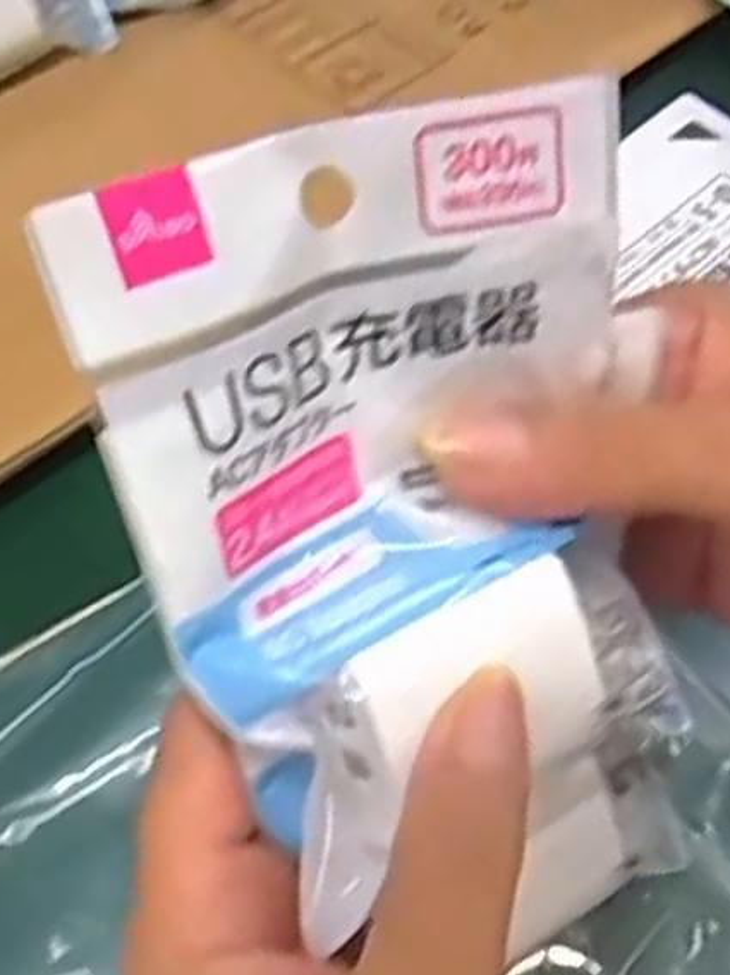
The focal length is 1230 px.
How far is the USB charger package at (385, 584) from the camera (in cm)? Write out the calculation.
Edges: (374, 111), (512, 956)
Actual span ~ 14.9 cm
Apparent span = sqrt((512 - 374)**2 + (956 - 111)**2) = 856 px
Distance from the camera = focal length * actual span / apparent span = 1230 * 14.9 / 856 = 21.4 cm
